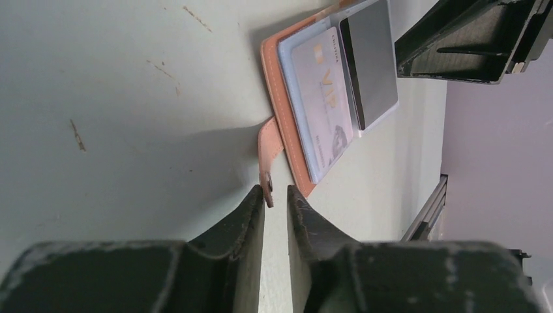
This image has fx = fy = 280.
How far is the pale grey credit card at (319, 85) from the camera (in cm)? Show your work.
Physical span ≈ 8.8 cm
Edge pixels: (313, 37), (331, 166)
Span in the image = √((331 - 313)² + (166 - 37)²) = 130 px
Distance = focal length · physical span / span in the image = 280 · 8.8 / 130 = 19.0 cm
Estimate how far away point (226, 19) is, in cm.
13.1
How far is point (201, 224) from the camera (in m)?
0.133
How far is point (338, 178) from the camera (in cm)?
23.7
